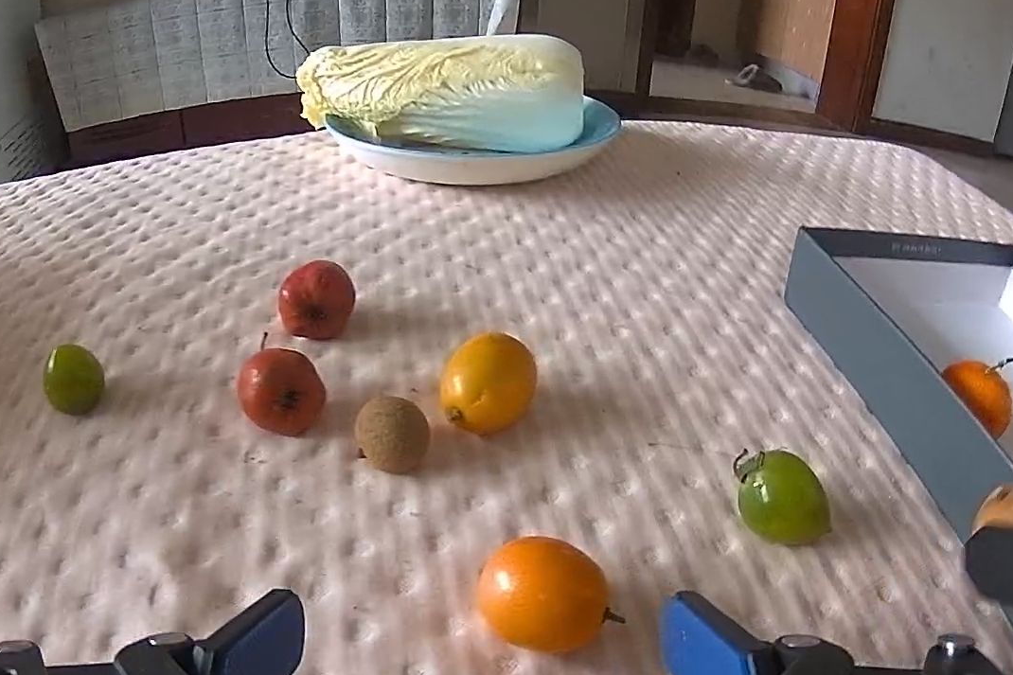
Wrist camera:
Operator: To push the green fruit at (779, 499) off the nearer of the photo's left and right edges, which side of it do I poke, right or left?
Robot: left
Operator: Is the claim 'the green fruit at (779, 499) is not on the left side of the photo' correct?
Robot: yes
